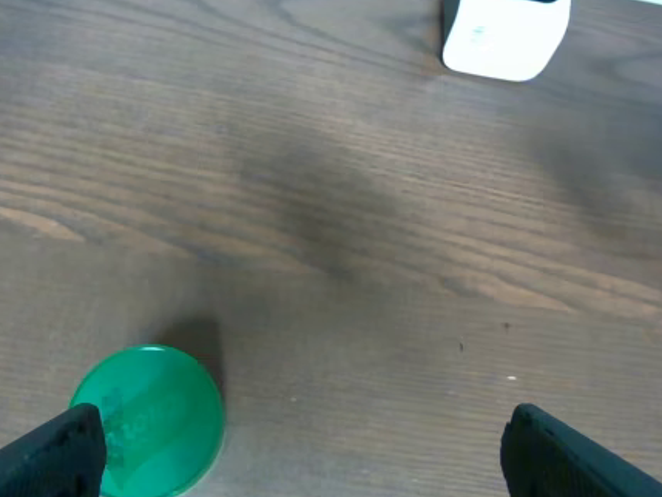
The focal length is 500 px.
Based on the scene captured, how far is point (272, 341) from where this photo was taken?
31.2 cm

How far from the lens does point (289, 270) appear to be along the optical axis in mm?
334

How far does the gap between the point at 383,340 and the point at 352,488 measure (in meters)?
0.09

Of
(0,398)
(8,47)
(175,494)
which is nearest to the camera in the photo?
(175,494)

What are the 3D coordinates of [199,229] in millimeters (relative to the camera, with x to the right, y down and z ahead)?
(-88, -13, 333)

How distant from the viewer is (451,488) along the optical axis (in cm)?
29.7

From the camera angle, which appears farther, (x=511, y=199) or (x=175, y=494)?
(x=511, y=199)

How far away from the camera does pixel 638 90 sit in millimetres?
472

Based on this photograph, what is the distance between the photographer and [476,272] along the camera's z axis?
361mm

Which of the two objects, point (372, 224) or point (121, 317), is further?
point (372, 224)

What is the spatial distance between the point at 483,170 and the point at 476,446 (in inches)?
8.08

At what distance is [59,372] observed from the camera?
0.28 m

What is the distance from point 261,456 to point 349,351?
82 mm

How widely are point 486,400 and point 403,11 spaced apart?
339 mm

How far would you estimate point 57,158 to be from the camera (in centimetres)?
33.5

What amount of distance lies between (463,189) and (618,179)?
0.14 m

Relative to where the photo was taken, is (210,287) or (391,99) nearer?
(210,287)

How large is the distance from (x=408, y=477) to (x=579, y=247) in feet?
0.71

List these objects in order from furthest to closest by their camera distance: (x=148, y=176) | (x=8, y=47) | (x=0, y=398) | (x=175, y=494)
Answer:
1. (x=8, y=47)
2. (x=148, y=176)
3. (x=0, y=398)
4. (x=175, y=494)

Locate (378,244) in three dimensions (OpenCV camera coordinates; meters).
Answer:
(0.033, -0.003, 0.354)

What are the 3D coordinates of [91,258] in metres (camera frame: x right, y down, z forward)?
(-0.153, 0.006, 0.311)

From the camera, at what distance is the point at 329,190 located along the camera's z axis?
365 millimetres

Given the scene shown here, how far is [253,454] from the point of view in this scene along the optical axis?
28.3cm
